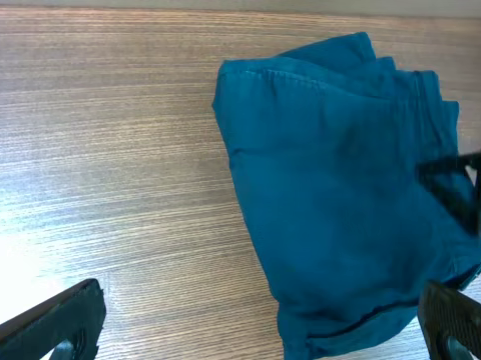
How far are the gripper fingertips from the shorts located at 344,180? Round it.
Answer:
24 cm
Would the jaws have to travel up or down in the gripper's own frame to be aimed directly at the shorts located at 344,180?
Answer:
down
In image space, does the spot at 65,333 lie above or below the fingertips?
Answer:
below
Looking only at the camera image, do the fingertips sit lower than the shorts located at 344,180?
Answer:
yes
